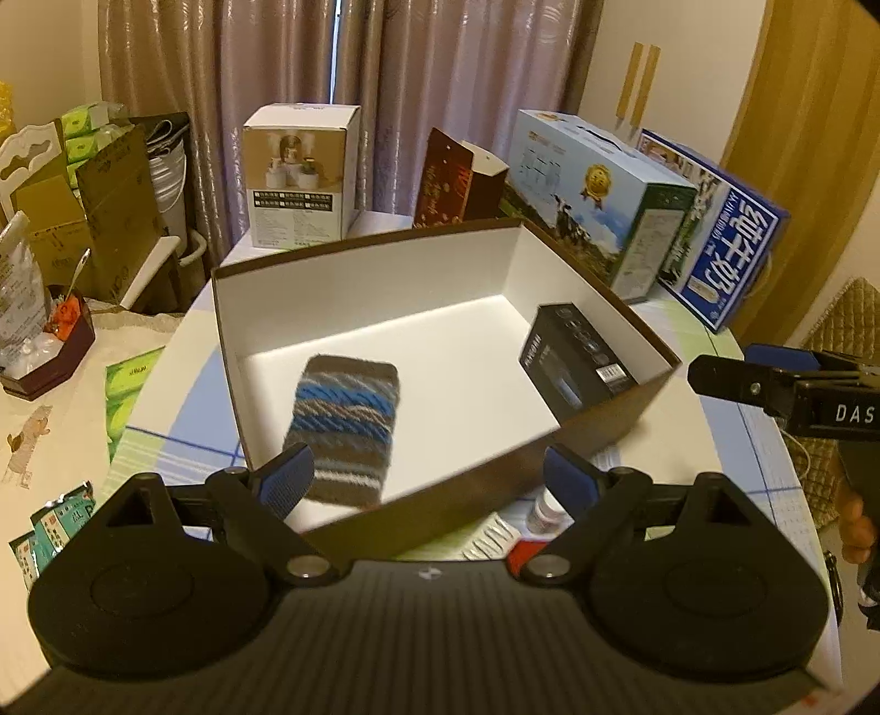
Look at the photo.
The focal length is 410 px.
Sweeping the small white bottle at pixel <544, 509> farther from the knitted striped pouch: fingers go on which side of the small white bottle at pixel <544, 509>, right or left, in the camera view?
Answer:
Left.
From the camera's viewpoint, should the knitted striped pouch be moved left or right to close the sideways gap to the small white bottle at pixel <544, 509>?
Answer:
Right.
